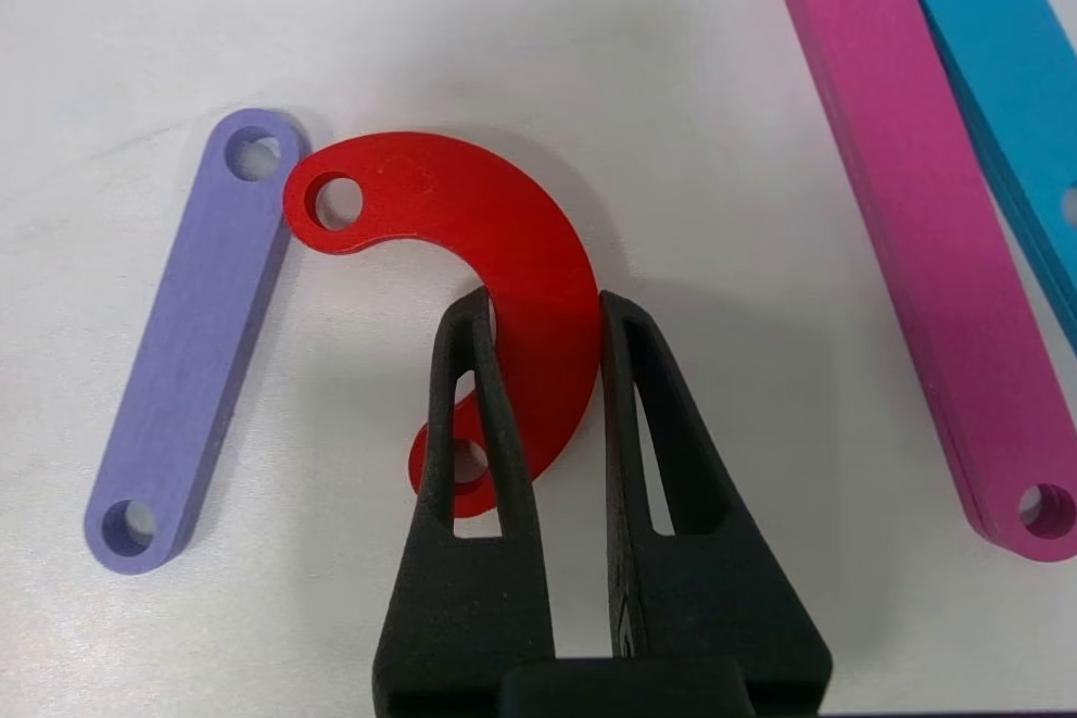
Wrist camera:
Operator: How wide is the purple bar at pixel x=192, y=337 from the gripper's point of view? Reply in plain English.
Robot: Looks like 20 millimeters.
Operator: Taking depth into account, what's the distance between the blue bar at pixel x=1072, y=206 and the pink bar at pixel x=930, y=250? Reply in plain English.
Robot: Close to 27 millimeters.
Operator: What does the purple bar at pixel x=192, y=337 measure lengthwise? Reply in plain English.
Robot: 89 millimeters.
